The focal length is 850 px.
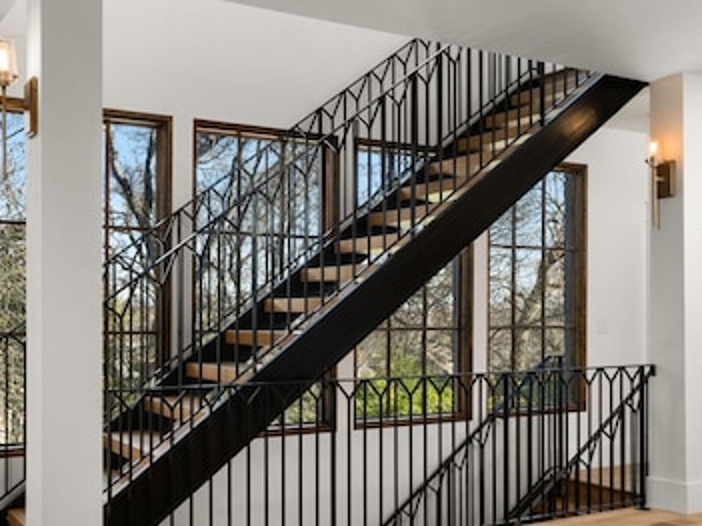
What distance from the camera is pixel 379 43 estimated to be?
6.20m

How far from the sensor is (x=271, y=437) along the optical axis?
5652 mm

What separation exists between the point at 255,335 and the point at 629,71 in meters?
2.91

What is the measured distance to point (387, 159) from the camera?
633 cm

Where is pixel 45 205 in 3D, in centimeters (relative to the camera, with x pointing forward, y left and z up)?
(323, 119, 23)

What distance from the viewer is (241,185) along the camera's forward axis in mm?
5361

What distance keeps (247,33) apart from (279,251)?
144 cm

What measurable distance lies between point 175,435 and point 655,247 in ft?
11.2

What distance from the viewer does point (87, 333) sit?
3.32 meters

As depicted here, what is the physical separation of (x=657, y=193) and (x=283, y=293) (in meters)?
2.45

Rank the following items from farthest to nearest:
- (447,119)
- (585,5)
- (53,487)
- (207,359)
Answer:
1. (447,119)
2. (207,359)
3. (585,5)
4. (53,487)

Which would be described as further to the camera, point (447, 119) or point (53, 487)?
point (447, 119)

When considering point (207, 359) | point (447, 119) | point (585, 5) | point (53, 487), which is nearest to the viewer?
point (53, 487)

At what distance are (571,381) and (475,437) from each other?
3.85 ft

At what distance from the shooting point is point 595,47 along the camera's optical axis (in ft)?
16.2

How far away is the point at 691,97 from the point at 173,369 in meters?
3.61

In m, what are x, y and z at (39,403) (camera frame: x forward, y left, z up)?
(3.22, 1.22, -0.55)

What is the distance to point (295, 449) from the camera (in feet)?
19.0

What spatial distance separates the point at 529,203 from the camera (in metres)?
7.36

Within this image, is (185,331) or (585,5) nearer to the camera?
(585,5)

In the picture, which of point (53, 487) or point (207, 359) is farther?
point (207, 359)

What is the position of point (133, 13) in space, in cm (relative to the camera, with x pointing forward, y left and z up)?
(519, 133, 152)

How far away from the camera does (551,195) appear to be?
7.52 metres
